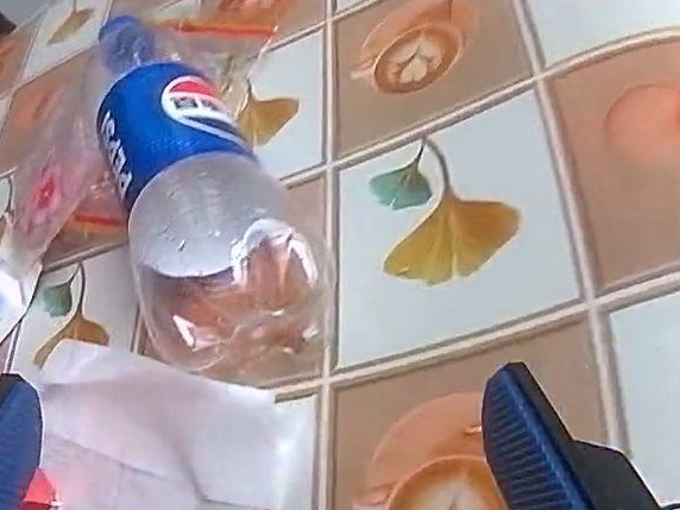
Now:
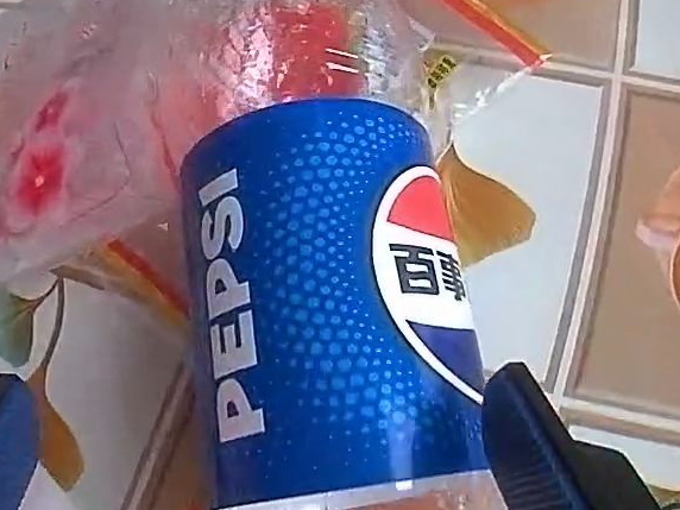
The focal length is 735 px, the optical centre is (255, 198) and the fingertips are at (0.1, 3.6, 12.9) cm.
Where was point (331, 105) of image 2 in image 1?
[144, 69]
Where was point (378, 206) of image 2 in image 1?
[161, 90]
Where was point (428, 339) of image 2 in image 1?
[195, 121]
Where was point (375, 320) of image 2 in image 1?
[168, 123]
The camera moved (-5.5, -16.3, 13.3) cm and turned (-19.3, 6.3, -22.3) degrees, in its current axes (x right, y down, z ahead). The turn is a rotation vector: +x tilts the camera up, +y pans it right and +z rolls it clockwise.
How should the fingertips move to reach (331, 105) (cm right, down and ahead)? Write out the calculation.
In image 1: (144, 69)
Lens distortion: small
With the camera's turn undone = (144, 69) rotated by (19.3, -6.3, 22.3) degrees = (160, -271)
Shift in y = -271 - 105 = -376 px
Pixels from centre = -271 - 198 = -469 px
Depth = (focal length * move down - pixels from centre * move ahead) / shift = (735 * (-16.3) - (-469) * 13.3) / (-376) = (-11980.5 - (-6237.7)) / (-376) = -5742.8 / (-376) = 15.3 cm
Right of the camera = (x - centre x) * depth / focal length = (331 - 255) * 15.3 / 735 = 1.6 cm
Down from the camera = (y - centre y) * depth / focal length = (105 - 198) * 15.3 / 735 = -1.9 cm
Offset = (right, down, depth) - fingertips = (1.6, -1.9, 15.3) - (0.1, 3.6, 12.9) = (1.5, -5.5, 2.4) cm
Would the fingertips close on that exact spot? no
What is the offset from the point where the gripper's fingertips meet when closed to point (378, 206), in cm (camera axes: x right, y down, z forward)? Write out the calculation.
In image 1: (161, 90)
Lens distortion: small
With the camera's turn undone = (161, 90) rotated by (19.3, -6.3, 22.3) degrees = (170, -236)
Shift in y = -236 - 206 = -442 px
Pixels from centre = -236 - 198 = -434 px
Depth = (focal length * move down - pixels from centre * move ahead) / shift = (735 * (-16.3) - (-434) * 13.3) / (-442) = (-11980.5 - (-5772.2)) / (-442) = -6208.3 / (-442) = 14.0 cm
Right of the camera = (x - centre x) * depth / focal length = (378 - 255) * 14.0 / 735 = 2.3 cm
Down from the camera = (y - centre y) * depth / focal length = (206 - 198) * 14.0 / 735 = 0.2 cm
Offset = (right, down, depth) - fingertips = (2.3, 0.2, 14.0) - (0.1, 3.6, 12.9) = (2.2, -3.4, 1.1) cm
Would the fingertips close on that exact spot? no
